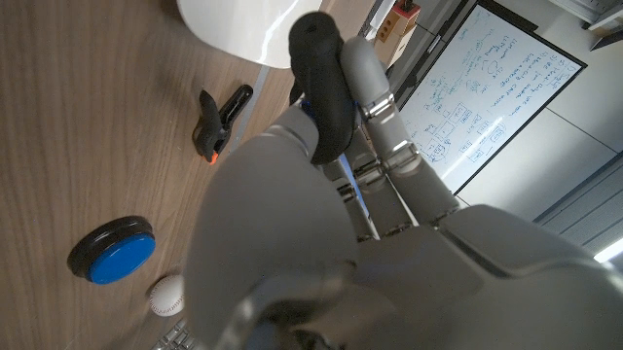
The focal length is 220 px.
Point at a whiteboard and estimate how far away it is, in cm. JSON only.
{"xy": [498, 73], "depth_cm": 154.0}
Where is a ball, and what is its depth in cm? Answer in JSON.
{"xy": [167, 292], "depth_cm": 42.5}
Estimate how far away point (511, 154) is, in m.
1.801
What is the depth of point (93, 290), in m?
0.313
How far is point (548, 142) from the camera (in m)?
1.699
